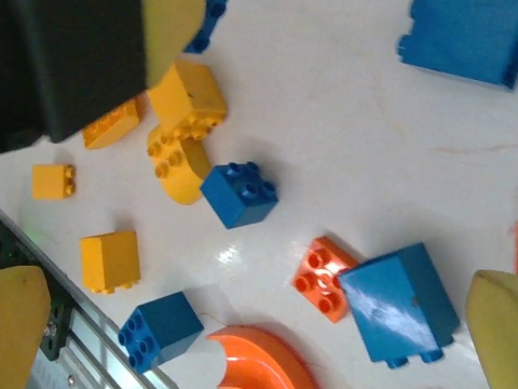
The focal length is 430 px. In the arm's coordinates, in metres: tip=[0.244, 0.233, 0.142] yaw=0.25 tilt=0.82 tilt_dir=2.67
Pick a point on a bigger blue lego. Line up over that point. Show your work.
Bigger blue lego: at (403, 312)
Where the gripper would land: (430, 220)
Error right in the picture ≈ -0.003 m
Error up in the picture ≈ -0.034 m
Picture right, in the arm's axes = (cos(yaw), sin(yaw)) = (cos(0.25), sin(0.25)) = (0.969, 0.247)
Picture up, in the arm's axes = (-sin(yaw), cos(yaw)) = (-0.247, 0.969)
Move = error right * picture right + error up * picture up = -0.003 * (0.969, 0.247) + (-0.034) * (-0.247, 0.969) = (0.005, -0.034) m
Target = tip + move = (0.244, 0.233) + (0.005, -0.034) = (0.249, 0.199) m
Length of the move = sqrt(0.005^2 + (-0.034)^2) = 0.034 m
Lined up already (within 0.02 m)? 0.034 >= 0.02, so no
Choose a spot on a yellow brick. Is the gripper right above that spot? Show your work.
Yellow brick: at (108, 255)
Where the gripper would land: (430, 220)
Error right in the picture ≈ -0.226 m
Error up in the picture ≈ -0.048 m
Picture right, in the arm's axes = (cos(yaw), sin(yaw)) = (cos(0.25), sin(0.25)) = (0.969, 0.247)
Picture up, in the arm's axes = (-sin(yaw), cos(yaw)) = (-0.247, 0.969)
Move = error right * picture right + error up * picture up = -0.226 * (0.969, 0.247) + (-0.048) * (-0.247, 0.969) = (-0.207, -0.102) m
Target = tip + move = (0.244, 0.233) + (-0.207, -0.102) = (0.037, 0.131) m
Length of the move = sqrt((-0.207)^2 + (-0.102)^2) = 0.231 m
Lined up (within 0.02 m)? 0.231 >= 0.02, so no
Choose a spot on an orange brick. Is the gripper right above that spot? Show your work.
Orange brick: at (326, 260)
Where the gripper would land: (430, 220)
Error right in the picture ≈ -0.050 m
Error up in the picture ≈ -0.024 m
Picture right, in the arm's axes = (cos(yaw), sin(yaw)) = (cos(0.25), sin(0.25)) = (0.969, 0.247)
Picture up, in the arm's axes = (-sin(yaw), cos(yaw)) = (-0.247, 0.969)
Move = error right * picture right + error up * picture up = -0.050 * (0.969, 0.247) + (-0.024) * (-0.247, 0.969) = (-0.043, -0.036) m
Target = tip + move = (0.244, 0.233) + (-0.043, -0.036) = (0.201, 0.197) m
Length of the move = sqrt((-0.043)^2 + (-0.036)^2) = 0.056 m
Lined up (within 0.02 m)? 0.056 >= 0.02, so no
